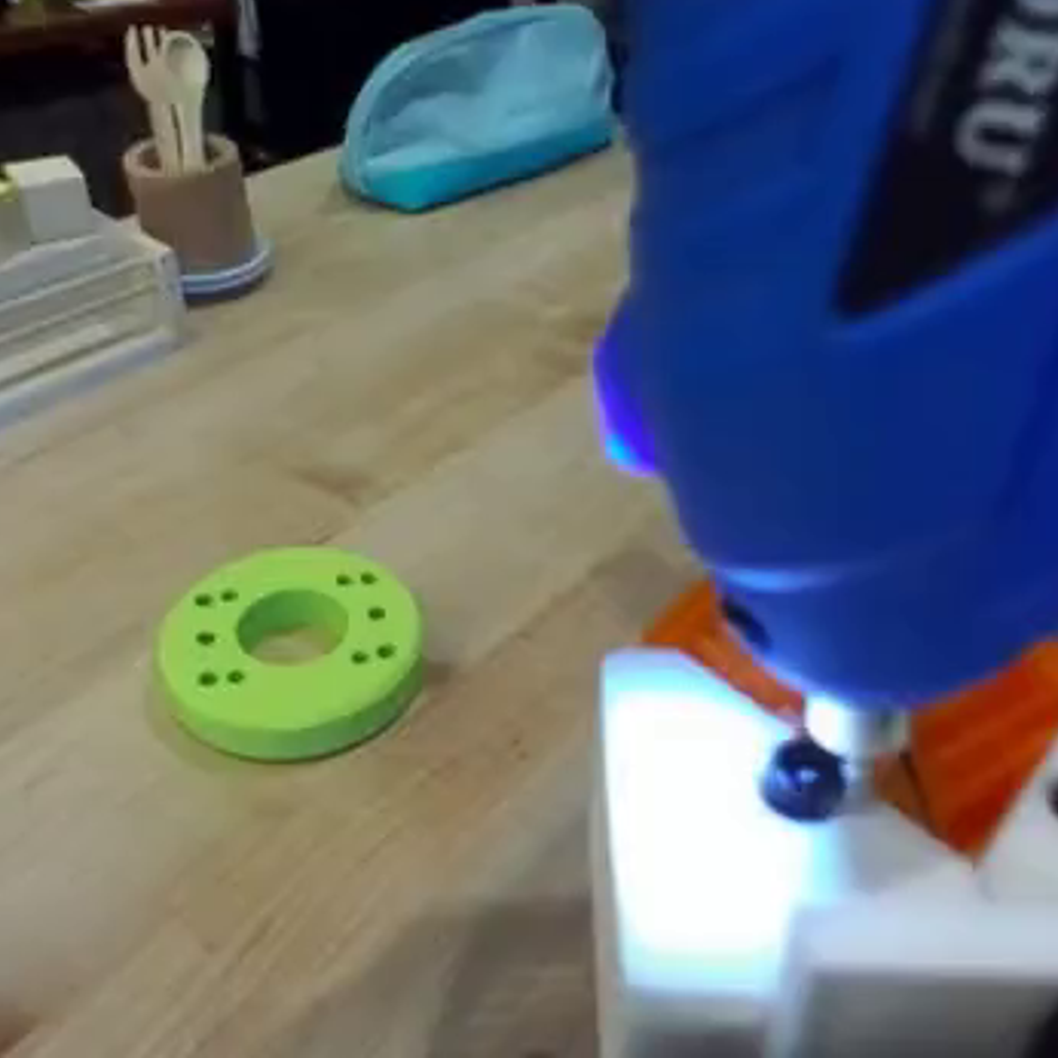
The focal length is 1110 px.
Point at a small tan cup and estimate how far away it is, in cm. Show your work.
Pixel: (194, 206)
Edges: (139, 214), (247, 192)
Span in pixels = sqrt((247 - 139)^2 + (214 - 192)^2) = 110 px
Physical span: about 5.6 cm
Depth = focal length * physical span / span in pixels = 1110 * 5.6 / 110 = 56.5 cm
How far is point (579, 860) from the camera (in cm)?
33.4
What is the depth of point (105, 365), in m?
0.527
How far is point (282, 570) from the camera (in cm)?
40.1
